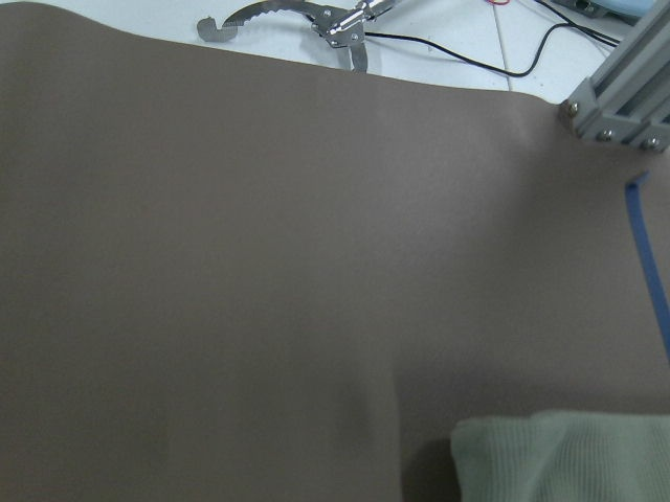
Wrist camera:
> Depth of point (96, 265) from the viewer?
22 centimetres
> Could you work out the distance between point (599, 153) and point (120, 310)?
29 centimetres
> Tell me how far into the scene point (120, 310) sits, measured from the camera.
21 centimetres
